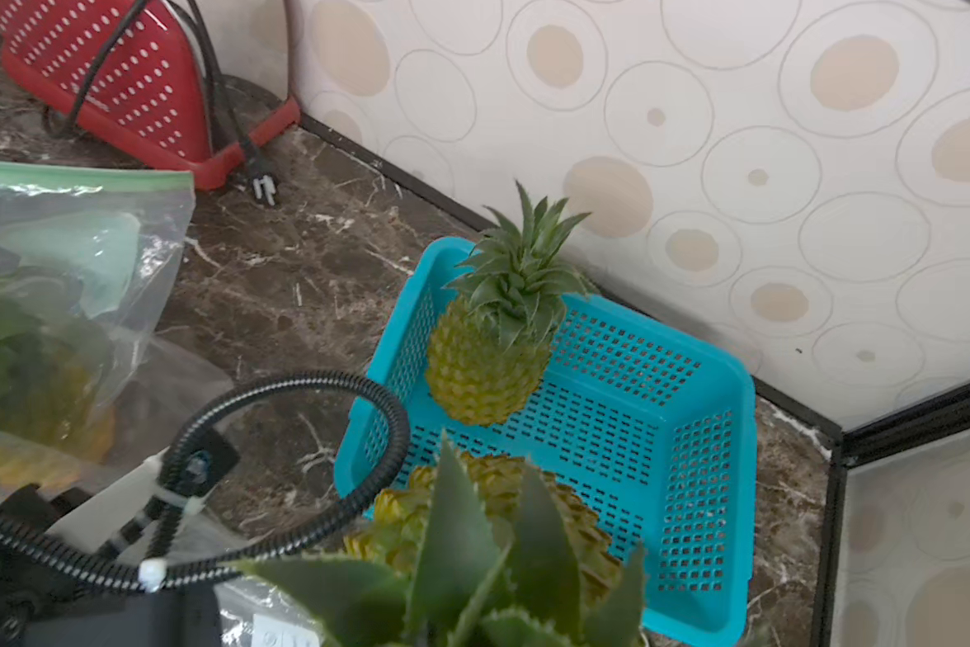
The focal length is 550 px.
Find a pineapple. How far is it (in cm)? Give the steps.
Pixel: (488, 351)
Endpoints: (455, 279), (554, 334)
Size in the image = √((554 - 455)² + (334 - 279)²) = 113 px
True size ≈ 9.1 cm
Distance = focal length · true size / size in the image = 550 · 9.1 / 113 = 44.3 cm
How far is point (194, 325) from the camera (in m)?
0.557
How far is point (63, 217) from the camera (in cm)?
29.2
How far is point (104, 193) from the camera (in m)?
0.292
